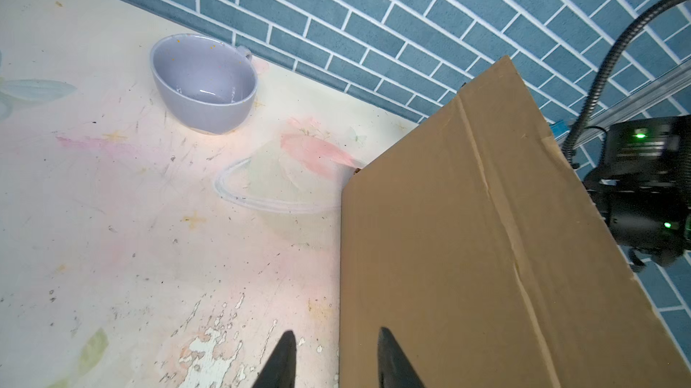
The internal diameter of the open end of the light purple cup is 5 in.
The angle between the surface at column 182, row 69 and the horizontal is 74 degrees.
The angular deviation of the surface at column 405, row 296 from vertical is 1 degree.
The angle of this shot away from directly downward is 41 degrees.
